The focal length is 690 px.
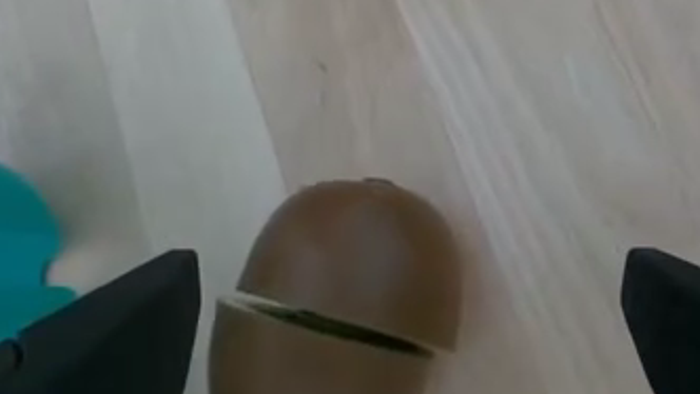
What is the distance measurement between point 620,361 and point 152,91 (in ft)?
0.490

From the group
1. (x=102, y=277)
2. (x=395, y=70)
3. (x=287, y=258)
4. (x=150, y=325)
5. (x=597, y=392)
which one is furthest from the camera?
(x=102, y=277)

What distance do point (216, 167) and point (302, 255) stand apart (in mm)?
71

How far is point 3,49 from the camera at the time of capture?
0.230 meters

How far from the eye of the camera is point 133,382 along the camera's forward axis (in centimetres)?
8.4

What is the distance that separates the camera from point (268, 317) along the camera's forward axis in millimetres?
134

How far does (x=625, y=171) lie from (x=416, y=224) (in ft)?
0.181

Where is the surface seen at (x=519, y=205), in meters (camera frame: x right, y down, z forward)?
(0.042, 0.002, 0.168)

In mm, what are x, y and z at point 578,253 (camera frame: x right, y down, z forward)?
(54, 13, 162)

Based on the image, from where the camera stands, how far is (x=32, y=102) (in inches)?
8.78

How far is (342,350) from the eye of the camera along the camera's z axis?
13.3 centimetres

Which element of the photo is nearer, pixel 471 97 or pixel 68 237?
pixel 471 97

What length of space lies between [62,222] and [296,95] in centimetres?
8.6

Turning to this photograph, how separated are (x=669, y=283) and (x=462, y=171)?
8.3 centimetres

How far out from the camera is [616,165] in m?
0.161

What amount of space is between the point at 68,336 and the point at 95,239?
0.140 metres

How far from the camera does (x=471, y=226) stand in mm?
171

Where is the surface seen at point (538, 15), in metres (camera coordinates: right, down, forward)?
(0.048, -0.046, 0.171)

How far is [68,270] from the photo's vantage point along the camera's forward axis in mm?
211

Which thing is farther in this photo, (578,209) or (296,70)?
(296,70)

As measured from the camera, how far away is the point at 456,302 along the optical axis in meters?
0.151

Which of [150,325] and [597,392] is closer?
[150,325]

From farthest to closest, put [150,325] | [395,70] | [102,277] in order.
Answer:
[102,277] > [395,70] > [150,325]
